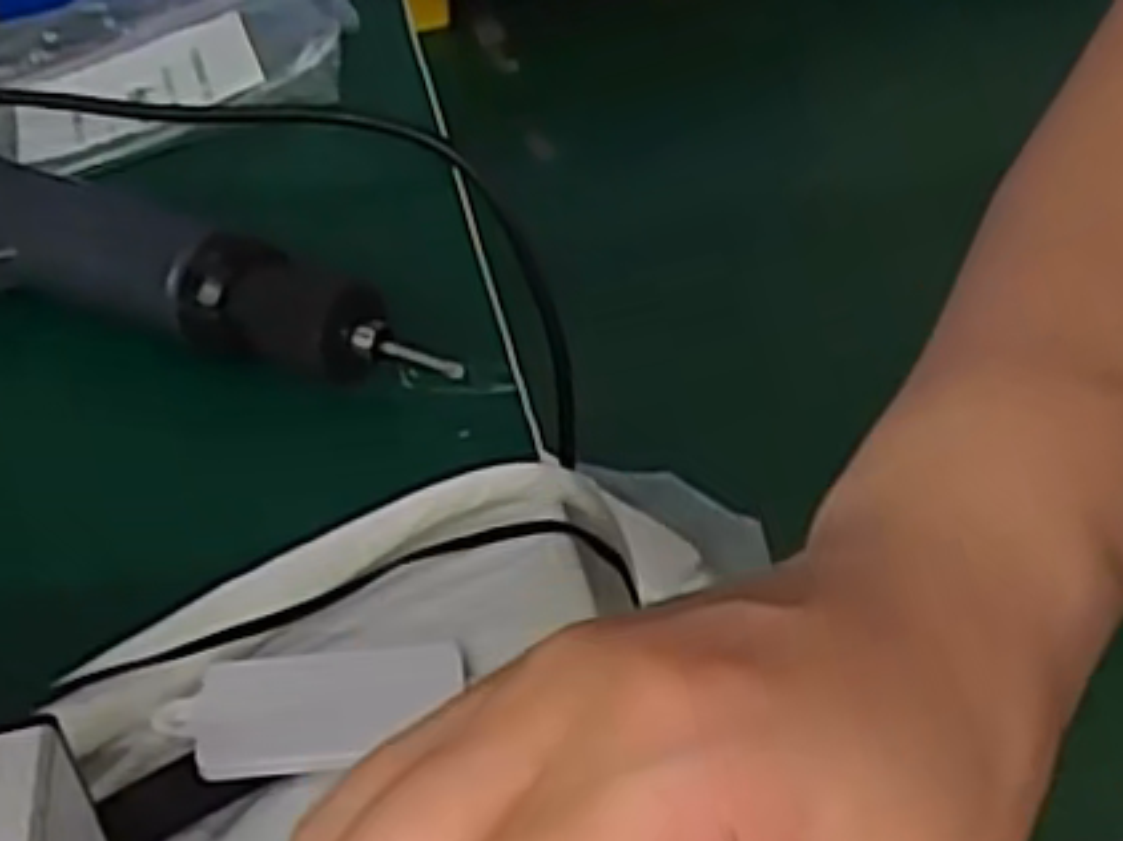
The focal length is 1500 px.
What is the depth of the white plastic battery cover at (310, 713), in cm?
34.2
